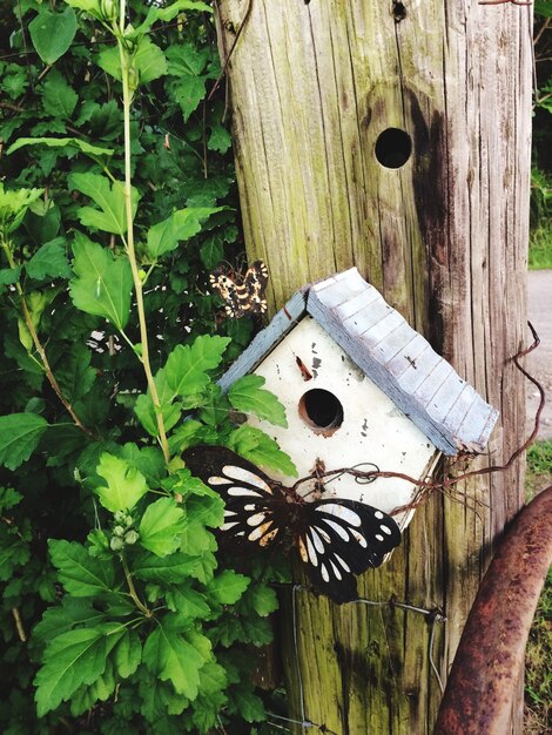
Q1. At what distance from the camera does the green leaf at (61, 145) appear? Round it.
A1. The distance between the lens and the green leaf at (61, 145) is 57cm.

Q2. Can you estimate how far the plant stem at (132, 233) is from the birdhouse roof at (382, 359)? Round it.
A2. In the real scene, the birdhouse roof at (382, 359) and the plant stem at (132, 233) are separated by 20cm, point to point.

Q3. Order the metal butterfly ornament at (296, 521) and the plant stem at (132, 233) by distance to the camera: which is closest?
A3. Comparing the metal butterfly ornament at (296, 521) with the plant stem at (132, 233), the nearer to the camera is the plant stem.

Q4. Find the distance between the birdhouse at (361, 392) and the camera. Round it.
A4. The birdhouse at (361, 392) appears at a camera distance of 64cm.

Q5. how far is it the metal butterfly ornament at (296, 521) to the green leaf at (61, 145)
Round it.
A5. Between the metal butterfly ornament at (296, 521) and the green leaf at (61, 145), the distance is 32cm.

